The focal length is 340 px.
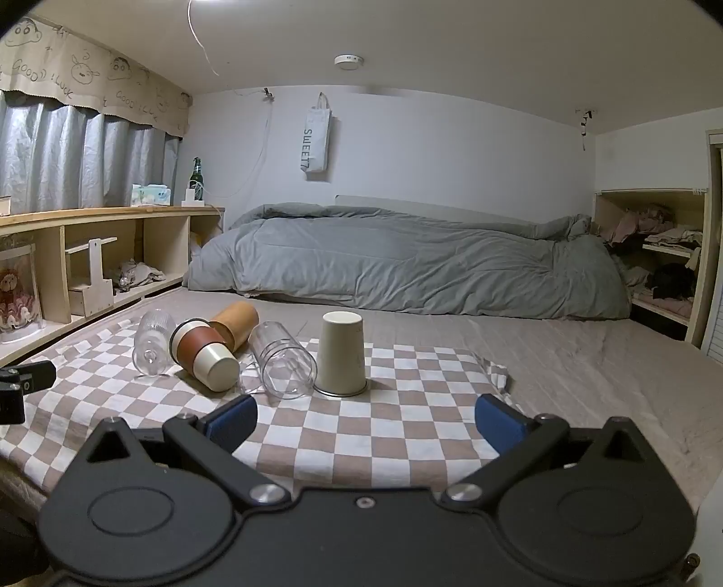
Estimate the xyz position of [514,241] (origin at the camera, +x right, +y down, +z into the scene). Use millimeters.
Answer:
(651, -324, 1388)

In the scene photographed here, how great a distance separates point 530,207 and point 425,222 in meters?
0.58

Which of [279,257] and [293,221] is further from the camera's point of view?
[293,221]

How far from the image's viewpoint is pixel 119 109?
0.86 m

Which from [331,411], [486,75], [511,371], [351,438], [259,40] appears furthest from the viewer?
[486,75]

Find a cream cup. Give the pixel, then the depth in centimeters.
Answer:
(341, 355), 45.1 centimeters

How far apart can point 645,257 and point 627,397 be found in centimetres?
118.6

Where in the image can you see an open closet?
(655, 253)

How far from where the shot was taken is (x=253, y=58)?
1.04 meters

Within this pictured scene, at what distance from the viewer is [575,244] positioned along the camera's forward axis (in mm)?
1395

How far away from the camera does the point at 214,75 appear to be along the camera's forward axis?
1149mm

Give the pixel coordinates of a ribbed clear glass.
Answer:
[152, 343]

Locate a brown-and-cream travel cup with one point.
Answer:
(204, 357)

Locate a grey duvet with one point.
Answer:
(407, 267)

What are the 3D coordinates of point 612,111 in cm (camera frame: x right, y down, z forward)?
(111.5, -92.9, 102.9)

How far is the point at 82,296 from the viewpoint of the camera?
639 mm

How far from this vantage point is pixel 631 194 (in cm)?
120.5

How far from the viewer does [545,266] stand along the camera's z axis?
132.5 cm

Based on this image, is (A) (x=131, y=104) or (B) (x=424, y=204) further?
(B) (x=424, y=204)

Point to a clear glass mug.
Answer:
(283, 359)

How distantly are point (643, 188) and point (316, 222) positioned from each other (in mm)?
1516

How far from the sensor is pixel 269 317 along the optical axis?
1.01m

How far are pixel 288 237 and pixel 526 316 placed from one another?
0.96 metres
